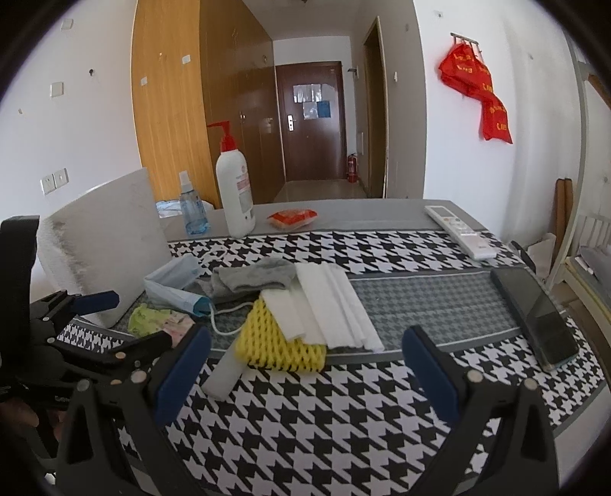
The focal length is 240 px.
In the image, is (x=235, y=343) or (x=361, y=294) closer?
(x=235, y=343)

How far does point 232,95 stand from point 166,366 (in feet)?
6.641

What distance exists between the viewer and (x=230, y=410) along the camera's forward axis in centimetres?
14.4

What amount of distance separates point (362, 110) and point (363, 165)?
775 mm

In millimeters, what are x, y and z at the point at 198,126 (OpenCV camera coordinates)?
(-660, -816, 1160)

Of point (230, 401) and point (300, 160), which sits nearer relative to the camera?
point (230, 401)

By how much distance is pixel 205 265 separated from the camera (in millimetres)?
324

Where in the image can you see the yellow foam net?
[279, 343]

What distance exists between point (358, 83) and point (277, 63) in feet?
4.513

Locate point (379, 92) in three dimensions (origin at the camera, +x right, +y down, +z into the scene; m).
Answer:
(0.812, -1.853, 2.023)

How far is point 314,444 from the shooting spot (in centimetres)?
12.1

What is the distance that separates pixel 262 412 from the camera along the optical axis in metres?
0.143

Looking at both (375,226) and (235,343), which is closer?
(235,343)

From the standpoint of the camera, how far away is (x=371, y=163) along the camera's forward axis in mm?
2523

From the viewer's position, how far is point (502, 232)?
1.253 metres

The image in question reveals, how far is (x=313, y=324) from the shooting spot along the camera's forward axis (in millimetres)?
193

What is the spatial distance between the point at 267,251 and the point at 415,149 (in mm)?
1314

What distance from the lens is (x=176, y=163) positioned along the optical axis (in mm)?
1287
